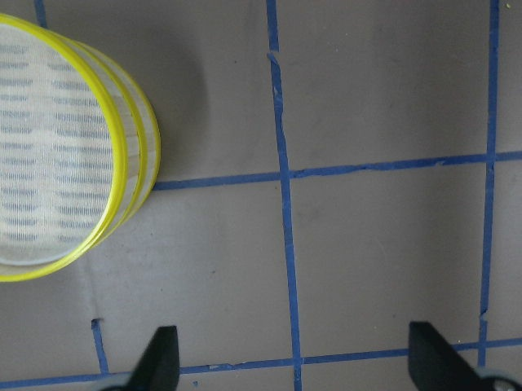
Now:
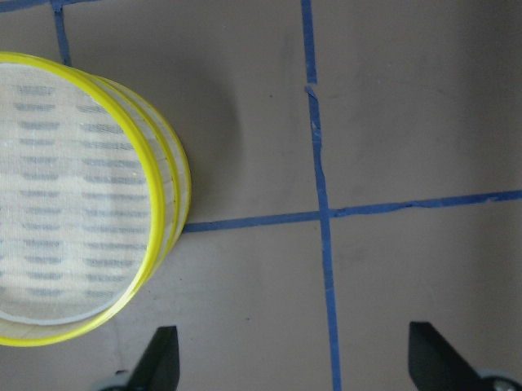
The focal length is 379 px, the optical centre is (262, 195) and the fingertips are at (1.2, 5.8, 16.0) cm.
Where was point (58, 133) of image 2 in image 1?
[31, 90]
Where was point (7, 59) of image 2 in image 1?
out of view
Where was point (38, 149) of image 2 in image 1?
[13, 104]
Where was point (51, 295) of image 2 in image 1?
[27, 239]
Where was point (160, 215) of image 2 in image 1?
[122, 165]
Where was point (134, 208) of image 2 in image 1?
[102, 160]
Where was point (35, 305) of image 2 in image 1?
[12, 248]
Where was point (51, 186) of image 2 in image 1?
[26, 139]
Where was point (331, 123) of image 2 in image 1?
[292, 88]
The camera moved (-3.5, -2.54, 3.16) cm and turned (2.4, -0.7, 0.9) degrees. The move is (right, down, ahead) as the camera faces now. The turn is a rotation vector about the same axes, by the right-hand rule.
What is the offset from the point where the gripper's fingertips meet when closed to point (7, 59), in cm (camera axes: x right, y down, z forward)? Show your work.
Match in image 1: out of view, so can't triangulate
Depth by eye ≈ 26.6 cm
Right of the camera = (x − centre x) × depth ÷ focal length = (7 − 262) × 26.6 ÷ 379 = -17.9 cm
Down from the camera = (y − centre y) × depth ÷ focal length = (59 − 195) × 26.6 ÷ 379 = -9.5 cm
Offset = (right, down, depth) − fingertips = (-17.9, -9.5, 26.6) − (1.2, 5.8, 16.0) = (-19.1, -15.3, 10.6) cm
Would the fingertips close on that exact spot? no
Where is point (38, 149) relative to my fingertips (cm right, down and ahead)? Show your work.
Match in image 1: (13, 104)
Lens distortion: small
With the camera's turn undone = (13, 104) rotated by (-2.4, 0.7, -0.9) degrees = (20, 125)
Disparity in y = 125 − 149 = -24 px
Pixels from centre = 125 − 195 = -70 px
Depth = (focal length × move down − pixels from centre × move ahead) ÷ disparity = (379 × (-2.54) − (-70) × 3.16) ÷ (-24) = (-962.66 − (-221.2)) ÷ (-24) = -741.46 ÷ (-24) = 30.9 cm
Right of the camera = (x − centre x) × depth ÷ focal length = (38 − 262) × 30.9 ÷ 379 = -18.3 cm
Down from the camera = (y − centre y) × depth ÷ focal length = (149 − 195) × 30.9 ÷ 379 = -3.8 cm
Offset = (right, down, depth) − fingertips = (-18.3, -3.8, 30.9) − (1.2, 5.8, 16.0) = (-19.5, -9.6, 14.9) cm
Would the fingertips close on that exact spot? no
